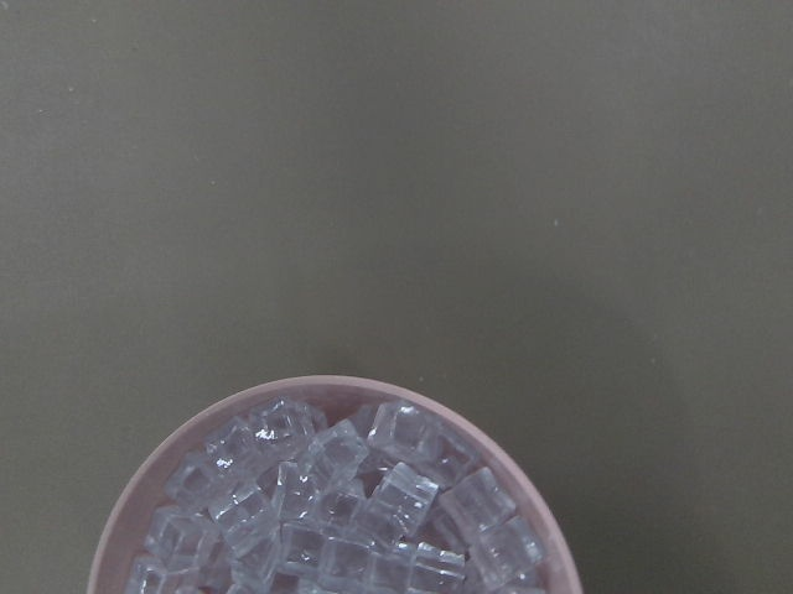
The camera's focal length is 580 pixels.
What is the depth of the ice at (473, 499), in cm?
24.7
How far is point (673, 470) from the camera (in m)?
0.307
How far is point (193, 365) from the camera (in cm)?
34.4
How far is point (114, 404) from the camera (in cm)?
34.6
